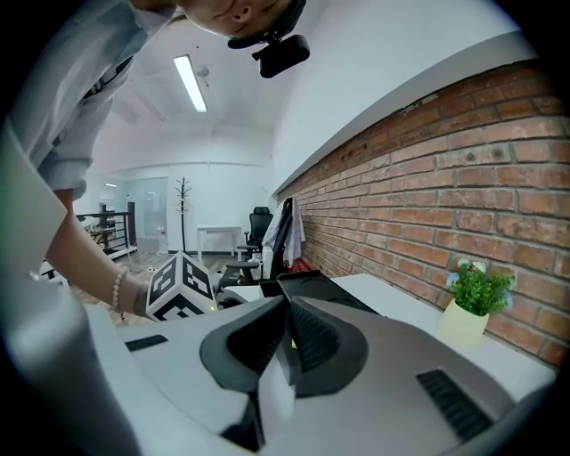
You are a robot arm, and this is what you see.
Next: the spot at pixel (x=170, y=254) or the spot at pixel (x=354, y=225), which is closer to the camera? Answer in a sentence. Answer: Of the spot at pixel (x=170, y=254) and the spot at pixel (x=354, y=225), the one in front from the camera's view is the spot at pixel (x=354, y=225).
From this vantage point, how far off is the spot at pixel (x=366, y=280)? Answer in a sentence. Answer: The distance between the lens and the spot at pixel (x=366, y=280) is 51 centimetres.
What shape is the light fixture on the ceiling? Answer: It is a long, narrow rectangle.
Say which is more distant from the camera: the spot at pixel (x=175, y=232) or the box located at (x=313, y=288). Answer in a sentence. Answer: Between the spot at pixel (x=175, y=232) and the box located at (x=313, y=288), the one lying at greater depth is the spot at pixel (x=175, y=232).
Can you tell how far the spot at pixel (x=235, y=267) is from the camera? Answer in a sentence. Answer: The spot at pixel (x=235, y=267) lies at roughly 92 centimetres from the camera.
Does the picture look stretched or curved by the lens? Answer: Yes, it has strong fisheye distortion with dark, rounded corners.
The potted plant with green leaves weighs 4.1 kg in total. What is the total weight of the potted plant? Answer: 4.1 kg
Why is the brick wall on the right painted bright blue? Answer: The brick wall isn't blue; its bricks are reddish-brown.
